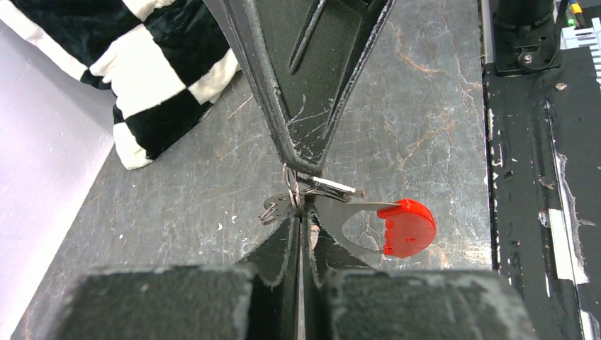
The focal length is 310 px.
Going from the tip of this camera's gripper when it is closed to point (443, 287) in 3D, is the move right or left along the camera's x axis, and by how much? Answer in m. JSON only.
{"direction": "right", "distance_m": 0.017}

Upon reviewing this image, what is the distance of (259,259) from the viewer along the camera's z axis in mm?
83

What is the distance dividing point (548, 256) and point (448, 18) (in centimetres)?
37.5

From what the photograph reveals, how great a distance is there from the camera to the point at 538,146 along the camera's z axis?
0.344m

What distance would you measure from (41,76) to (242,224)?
49.5 cm

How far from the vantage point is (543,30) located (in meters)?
0.398

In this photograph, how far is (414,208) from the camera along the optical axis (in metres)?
0.151

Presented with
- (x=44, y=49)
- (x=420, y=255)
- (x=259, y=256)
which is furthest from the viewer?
(x=44, y=49)

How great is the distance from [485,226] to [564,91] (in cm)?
19.5

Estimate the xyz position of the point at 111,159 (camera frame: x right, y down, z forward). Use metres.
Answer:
(-0.405, -0.024, 0.635)

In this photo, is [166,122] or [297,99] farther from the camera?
[166,122]

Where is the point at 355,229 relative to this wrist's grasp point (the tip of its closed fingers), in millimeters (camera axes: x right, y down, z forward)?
(64, 54, 229)

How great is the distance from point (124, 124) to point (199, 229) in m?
0.257

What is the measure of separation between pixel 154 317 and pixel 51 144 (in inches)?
28.84

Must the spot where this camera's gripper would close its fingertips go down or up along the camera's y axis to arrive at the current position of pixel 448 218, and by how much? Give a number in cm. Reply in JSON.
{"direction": "down", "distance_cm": 3.5}

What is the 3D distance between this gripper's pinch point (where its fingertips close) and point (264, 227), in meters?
0.289

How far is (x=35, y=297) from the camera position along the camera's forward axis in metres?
0.527

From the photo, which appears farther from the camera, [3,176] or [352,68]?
[3,176]

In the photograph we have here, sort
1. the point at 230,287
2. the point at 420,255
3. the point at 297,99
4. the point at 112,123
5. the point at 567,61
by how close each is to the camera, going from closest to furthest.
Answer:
the point at 230,287 → the point at 297,99 → the point at 420,255 → the point at 567,61 → the point at 112,123

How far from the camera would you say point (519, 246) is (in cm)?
30.8

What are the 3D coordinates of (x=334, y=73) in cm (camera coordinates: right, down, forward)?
(1.1, -3.6, 11.4)

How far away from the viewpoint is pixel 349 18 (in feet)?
0.381

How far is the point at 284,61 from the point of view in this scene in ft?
0.347

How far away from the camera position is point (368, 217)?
379 millimetres

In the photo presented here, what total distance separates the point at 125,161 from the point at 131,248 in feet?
0.555

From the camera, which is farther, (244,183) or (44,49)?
(44,49)

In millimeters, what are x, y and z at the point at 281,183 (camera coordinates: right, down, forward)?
(-35, 19, 450)
